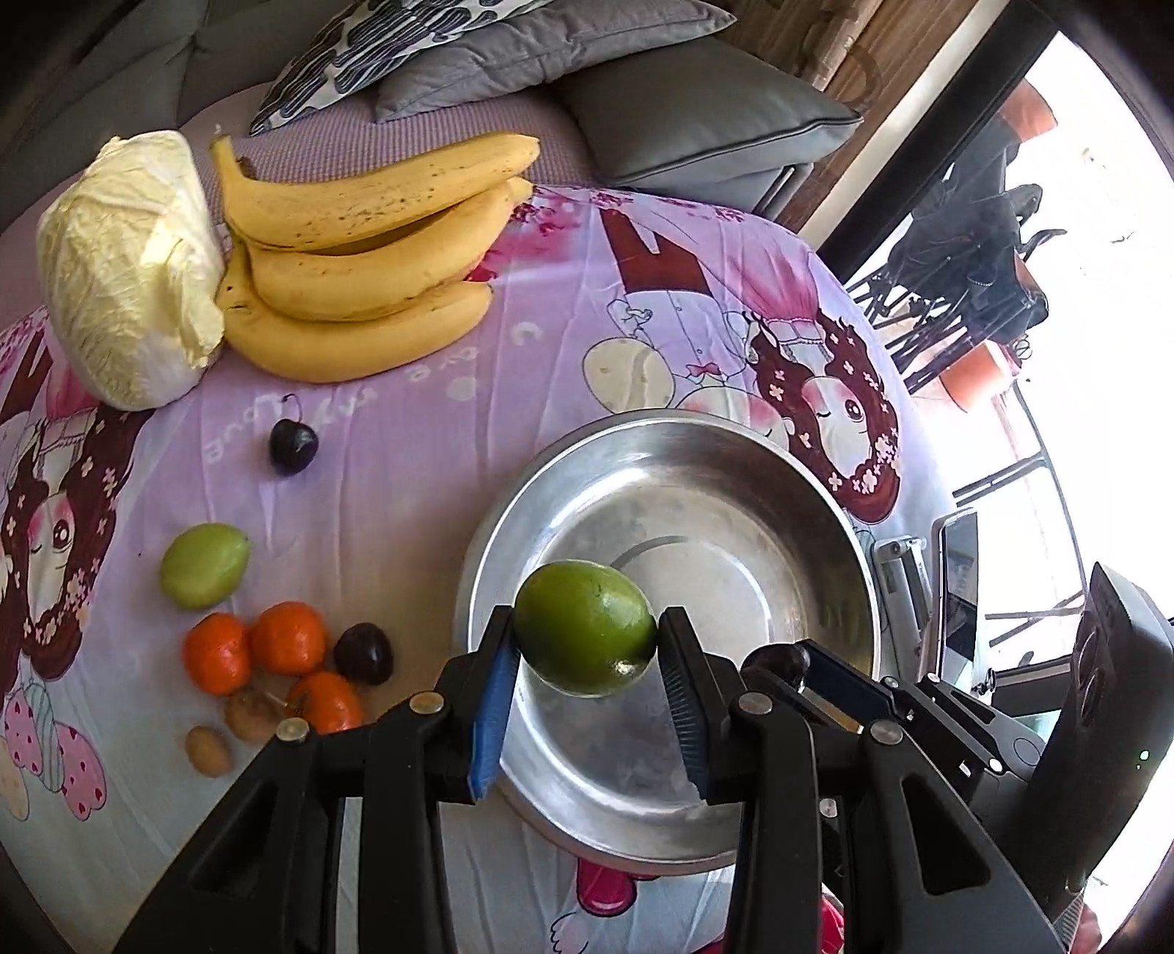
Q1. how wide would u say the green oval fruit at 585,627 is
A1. 3.6 centimeters

